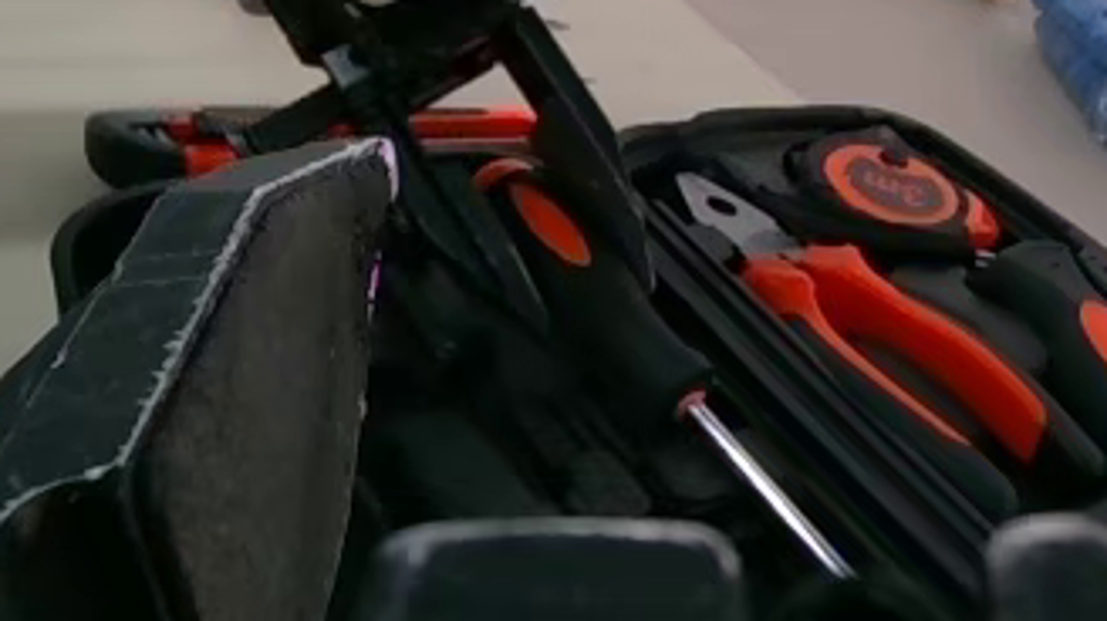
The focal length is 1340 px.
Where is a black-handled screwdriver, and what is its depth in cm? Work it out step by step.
Location: (646, 372)
Edge pixels: (619, 411), (691, 350)
Span in the image = sqrt((691 - 619)^2 + (411 - 350)^2) = 94 px
True span: about 2.2 cm
Depth = focal length * true span / span in the image = 1340 * 2.2 / 94 = 31.4 cm
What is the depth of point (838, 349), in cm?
33.1
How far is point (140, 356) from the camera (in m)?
0.063
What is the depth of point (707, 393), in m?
0.302
